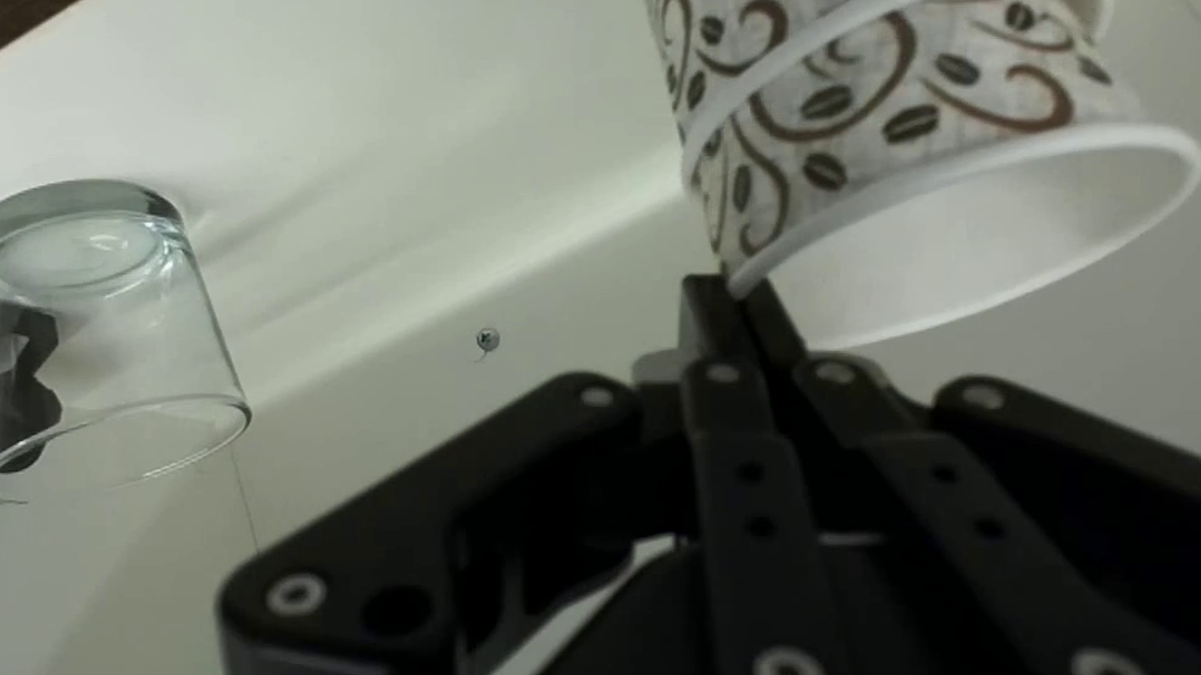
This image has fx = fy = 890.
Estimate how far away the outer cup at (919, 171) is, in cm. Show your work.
Actual size ≈ 6.6 cm
Endpoints: (725, 262), (1118, 79)
Size in pixels = √((1118 - 725)² + (262 - 79)²) = 434 px
Distance = focal length × actual size / size in pixels = 890 × 6.6 / 434 = 13.5 cm
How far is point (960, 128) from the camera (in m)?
0.131
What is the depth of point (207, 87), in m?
0.272
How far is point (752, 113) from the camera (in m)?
0.148
